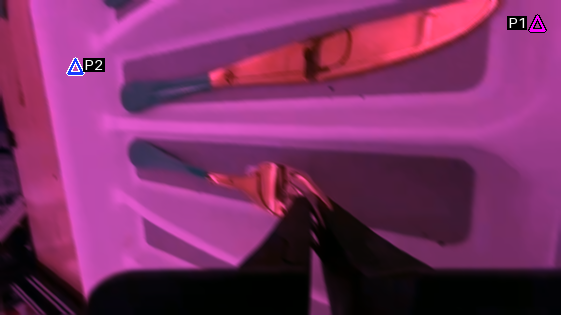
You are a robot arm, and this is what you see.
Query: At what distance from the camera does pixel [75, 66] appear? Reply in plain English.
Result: Roughly 0.189 metres from the viewpoint.
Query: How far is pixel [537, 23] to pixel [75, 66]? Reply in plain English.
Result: My estimate is 0.241 metres.
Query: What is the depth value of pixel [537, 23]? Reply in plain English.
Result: The camera is 0.085 metres from pixel [537, 23].
